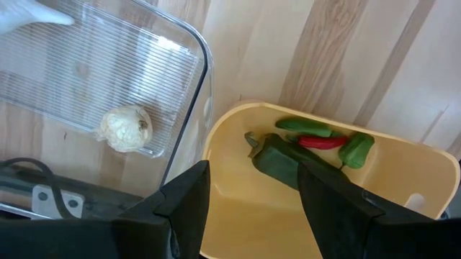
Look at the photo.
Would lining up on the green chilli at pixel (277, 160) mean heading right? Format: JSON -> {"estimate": true}
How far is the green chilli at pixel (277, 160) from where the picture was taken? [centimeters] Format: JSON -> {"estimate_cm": 22.2}
